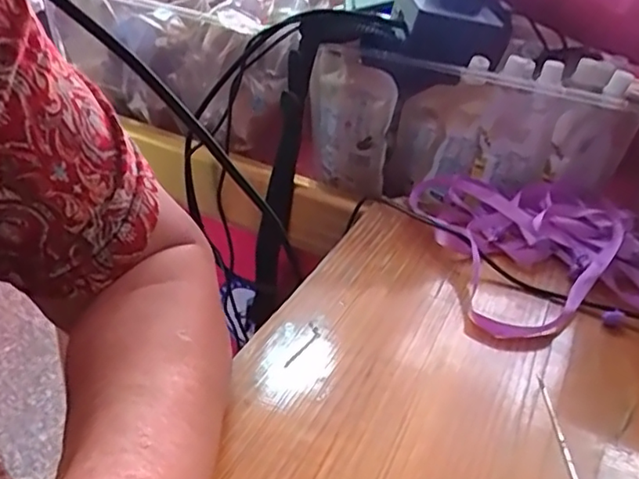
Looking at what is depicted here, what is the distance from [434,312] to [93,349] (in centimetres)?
19.8

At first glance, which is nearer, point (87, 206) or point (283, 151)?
point (87, 206)

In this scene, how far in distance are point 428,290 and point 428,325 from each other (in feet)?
0.12

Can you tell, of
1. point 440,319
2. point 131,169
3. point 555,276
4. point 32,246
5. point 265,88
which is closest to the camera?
point 32,246

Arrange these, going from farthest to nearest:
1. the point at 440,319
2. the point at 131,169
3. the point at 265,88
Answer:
the point at 265,88
the point at 440,319
the point at 131,169

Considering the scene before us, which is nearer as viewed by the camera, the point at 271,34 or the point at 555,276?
the point at 555,276

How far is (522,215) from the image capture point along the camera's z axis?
17.64 inches

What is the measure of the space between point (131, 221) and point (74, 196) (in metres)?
0.03

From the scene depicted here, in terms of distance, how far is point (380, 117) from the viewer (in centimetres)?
54.3

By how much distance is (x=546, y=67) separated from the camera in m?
0.50

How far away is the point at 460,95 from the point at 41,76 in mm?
367

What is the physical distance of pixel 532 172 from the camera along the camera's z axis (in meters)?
0.52

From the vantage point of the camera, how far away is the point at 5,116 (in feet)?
0.75

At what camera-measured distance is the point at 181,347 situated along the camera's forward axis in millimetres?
243

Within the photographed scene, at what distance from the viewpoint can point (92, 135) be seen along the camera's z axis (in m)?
0.26

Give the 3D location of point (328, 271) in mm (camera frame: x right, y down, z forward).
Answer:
(6, 21, 411)

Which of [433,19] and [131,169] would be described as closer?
[131,169]

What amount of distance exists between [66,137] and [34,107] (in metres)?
0.02

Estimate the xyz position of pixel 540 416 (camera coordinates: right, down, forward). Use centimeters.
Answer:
(10.8, 8.6, 30.1)

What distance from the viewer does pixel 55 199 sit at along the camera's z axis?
0.25m

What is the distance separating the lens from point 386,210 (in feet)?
1.57

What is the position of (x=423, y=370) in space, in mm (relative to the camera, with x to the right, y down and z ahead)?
(54, 69, 324)

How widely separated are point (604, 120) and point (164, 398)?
418 millimetres
